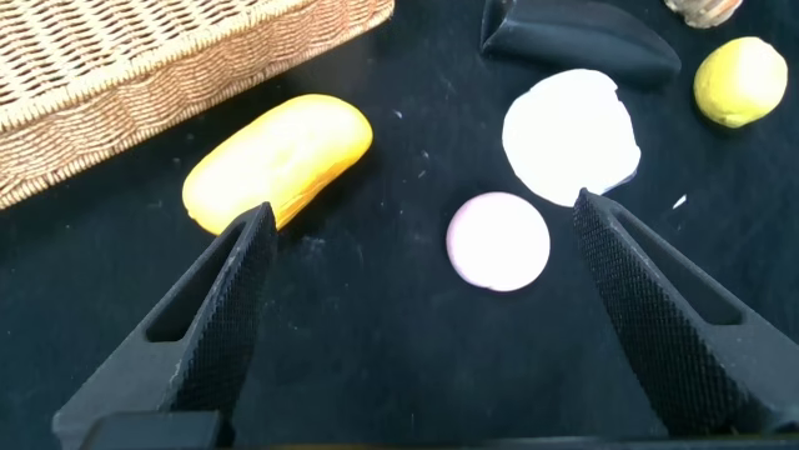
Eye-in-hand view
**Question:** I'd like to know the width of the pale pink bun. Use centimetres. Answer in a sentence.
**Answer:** Edge to edge, the pale pink bun spans 7.0 cm.

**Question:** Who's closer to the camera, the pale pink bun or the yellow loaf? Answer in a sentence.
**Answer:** The pale pink bun and the yellow loaf differ in depth, and the closer of them is the yellow loaf.

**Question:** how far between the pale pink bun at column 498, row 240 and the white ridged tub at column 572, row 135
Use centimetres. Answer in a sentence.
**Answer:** The 3D distance between the pale pink bun and the white ridged tub comes to 11.0 cm.

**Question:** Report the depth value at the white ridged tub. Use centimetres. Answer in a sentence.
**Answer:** The camera is separated from the white ridged tub by 30.3 cm.

